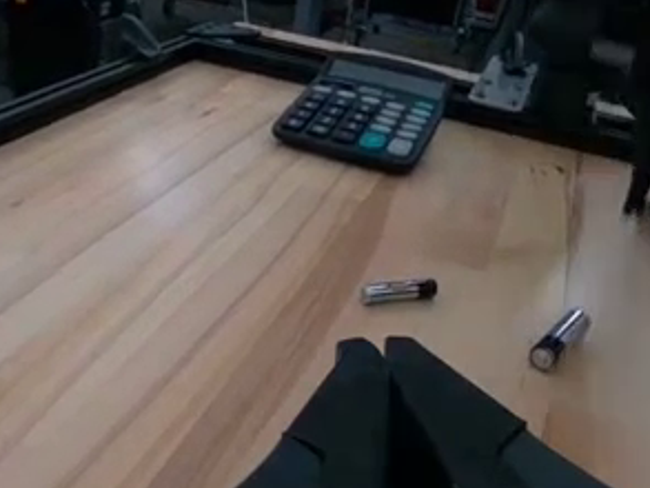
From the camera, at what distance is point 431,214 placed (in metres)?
0.496

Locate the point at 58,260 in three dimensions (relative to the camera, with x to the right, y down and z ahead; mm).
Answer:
(-145, 9, 385)

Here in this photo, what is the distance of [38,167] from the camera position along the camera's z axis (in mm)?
482

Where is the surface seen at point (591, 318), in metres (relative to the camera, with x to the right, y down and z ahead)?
(0.150, 0.042, 0.409)

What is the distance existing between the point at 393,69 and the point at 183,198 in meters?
0.284

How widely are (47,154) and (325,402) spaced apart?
47.0 centimetres

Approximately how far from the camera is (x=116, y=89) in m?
0.625

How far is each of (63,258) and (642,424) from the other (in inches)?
11.98

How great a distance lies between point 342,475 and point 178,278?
0.333m

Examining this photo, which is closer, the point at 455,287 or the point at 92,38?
the point at 455,287

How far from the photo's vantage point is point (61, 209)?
0.434 metres

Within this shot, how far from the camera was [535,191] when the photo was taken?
0.555m

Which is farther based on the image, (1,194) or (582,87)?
(582,87)

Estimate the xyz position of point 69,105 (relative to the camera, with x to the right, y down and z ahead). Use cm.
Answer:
(-20.4, -11.1, 56.8)

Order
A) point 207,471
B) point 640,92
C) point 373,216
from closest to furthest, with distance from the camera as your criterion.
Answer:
1. point 207,471
2. point 640,92
3. point 373,216

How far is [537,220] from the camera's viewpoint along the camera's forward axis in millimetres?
512

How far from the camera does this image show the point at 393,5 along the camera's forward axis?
11.642 ft

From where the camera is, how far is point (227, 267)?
15.91 inches

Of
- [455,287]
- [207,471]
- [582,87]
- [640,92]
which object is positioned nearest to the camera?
[207,471]

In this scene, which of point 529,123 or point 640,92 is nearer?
point 640,92

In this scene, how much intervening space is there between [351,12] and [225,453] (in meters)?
3.186

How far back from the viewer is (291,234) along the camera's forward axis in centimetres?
44.8

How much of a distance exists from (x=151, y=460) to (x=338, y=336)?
0.391 feet
